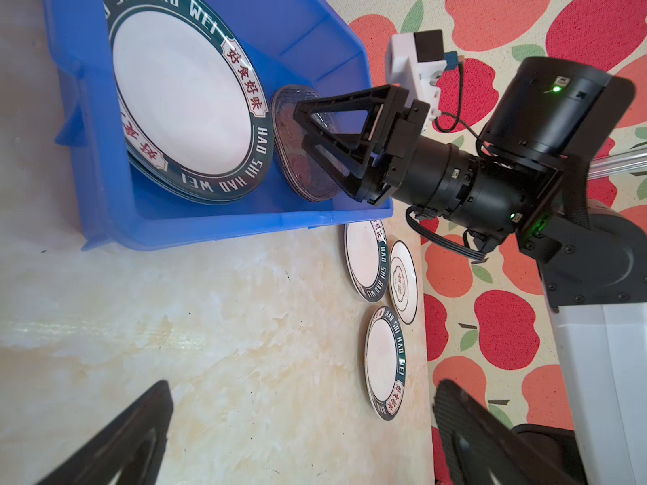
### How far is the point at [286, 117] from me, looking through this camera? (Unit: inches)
14 in

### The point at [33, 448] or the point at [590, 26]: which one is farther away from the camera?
the point at [590, 26]

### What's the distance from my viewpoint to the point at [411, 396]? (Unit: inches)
25 in

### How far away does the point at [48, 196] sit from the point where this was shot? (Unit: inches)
6 in

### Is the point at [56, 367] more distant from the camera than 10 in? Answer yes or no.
no

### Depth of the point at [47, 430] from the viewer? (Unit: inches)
6 in

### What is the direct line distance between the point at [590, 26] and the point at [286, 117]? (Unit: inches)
21 in

